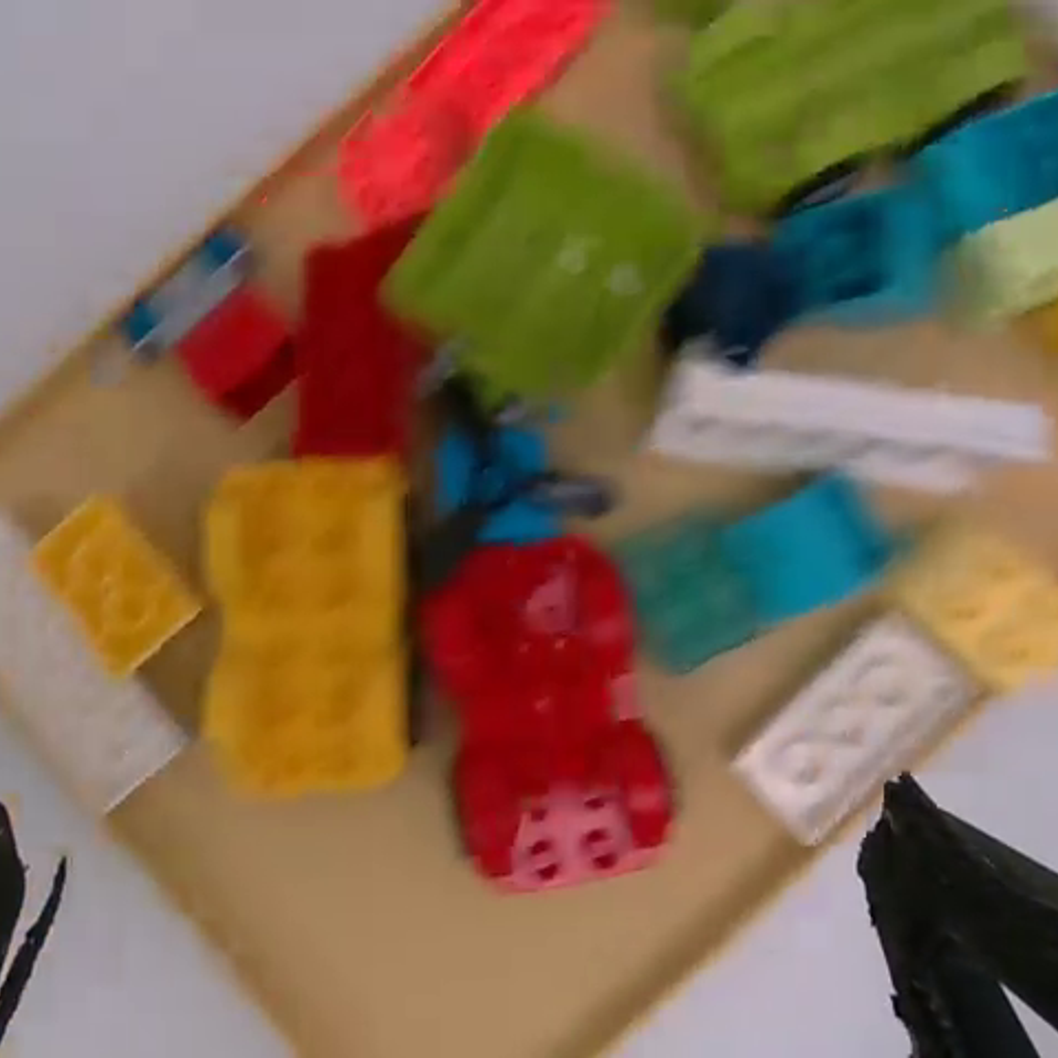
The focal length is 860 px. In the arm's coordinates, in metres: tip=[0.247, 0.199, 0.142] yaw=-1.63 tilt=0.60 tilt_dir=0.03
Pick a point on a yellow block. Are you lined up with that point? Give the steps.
Yellow block: pixel (305, 629)
Where the gripper would land if lowered vertically: (462, 736)
Gap right in the image ≈ -0.044 m
Gap up in the image ≈ 0.030 m
Image right, in the arm's axes = (cos(yaw), sin(yaw)) = (cos(-1.63), sin(-1.63)) = (-0.059, -0.998)
Image up, in the arm's axes = (-sin(yaw), cos(yaw)) = (0.998, -0.059)
Move = gap right * image right + gap up * image up = -0.044 * (-0.059, -0.998) + 0.030 * (0.998, -0.059) = (0.033, 0.042) m
Target = tip + move = (0.247, 0.199) + (0.033, 0.042) = (0.280, 0.241) m
Distance to move = sqrt(0.033^2 + 0.042^2) = 0.053 m
Lined up (within 0.02 m)? 0.053 >= 0.02, so no
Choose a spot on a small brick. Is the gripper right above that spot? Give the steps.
Small brick: pixel (120, 583)
Where the gripper would land if lowered vertically: (462, 736)
Gap right in the image ≈ -0.104 m
Gap up in the image ≈ 0.045 m
Image right, in the arm's axes = (cos(yaw), sin(yaw)) = (cos(-1.63), sin(-1.63)) = (-0.059, -0.998)
Image up, in the arm's axes = (-sin(yaw), cos(yaw)) = (0.998, -0.059)
Move = gap right * image right + gap up * image up = -0.104 * (-0.059, -0.998) + 0.045 * (0.998, -0.059) = (0.051, 0.101) m
Target = tip + move = (0.247, 0.199) + (0.051, 0.101) = (0.298, 0.300) m
Distance to move = sqrt(0.051^2 + 0.101^2) = 0.113 m
Lined up (within 0.02 m)? 0.113 >= 0.02, so no
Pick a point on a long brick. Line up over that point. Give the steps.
Long brick: pixel (58, 673)
Where the gripper would land if lowered vertically: (462, 736)
Gap right in the image ≈ -0.126 m
Gap up in the image ≈ 0.018 m
Image right, in the arm's axes = (cos(yaw), sin(yaw)) = (cos(-1.63), sin(-1.63)) = (-0.059, -0.998)
Image up, in the arm's axes = (-sin(yaw), cos(yaw)) = (0.998, -0.059)
Move = gap right * image right + gap up * image up = -0.126 * (-0.059, -0.998) + 0.018 * (0.998, -0.059) = (0.025, 0.125) m
Target = tip + move = (0.247, 0.199) + (0.025, 0.125) = (0.272, 0.324) m
Distance to move = sqrt(0.025^2 + 0.125^2) = 0.127 m
Lined up before the move (within 0.02 m)? 0.127 >= 0.02, so no
